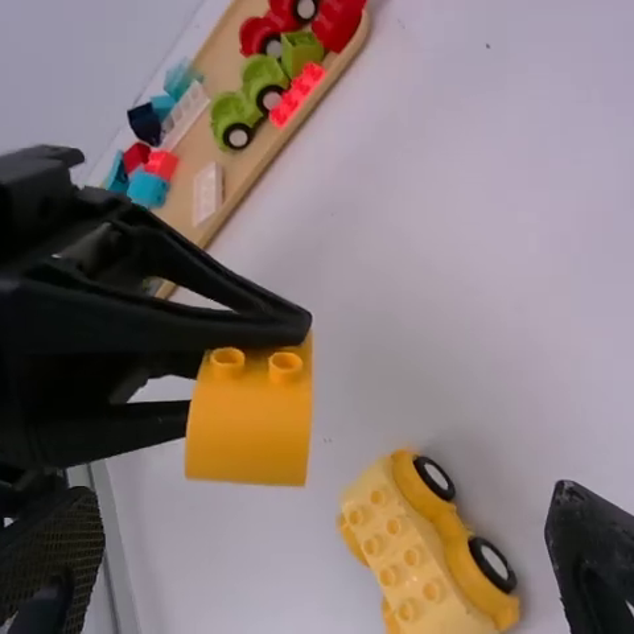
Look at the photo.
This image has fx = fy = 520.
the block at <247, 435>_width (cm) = 3.1
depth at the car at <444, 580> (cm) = 22.1
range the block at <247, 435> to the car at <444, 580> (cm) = 14.0
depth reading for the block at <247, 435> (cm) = 13.4
